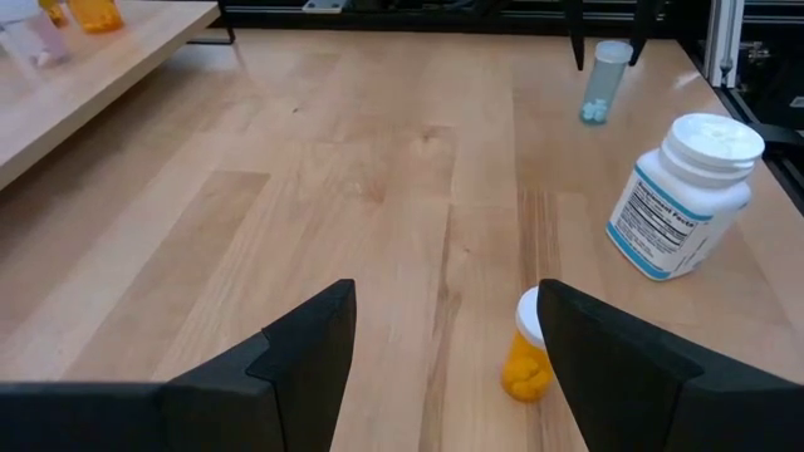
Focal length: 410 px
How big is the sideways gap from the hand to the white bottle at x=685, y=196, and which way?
right 12.6cm
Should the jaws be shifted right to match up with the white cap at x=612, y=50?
yes
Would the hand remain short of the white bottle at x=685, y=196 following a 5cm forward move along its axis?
yes
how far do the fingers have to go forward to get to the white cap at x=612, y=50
24.3cm
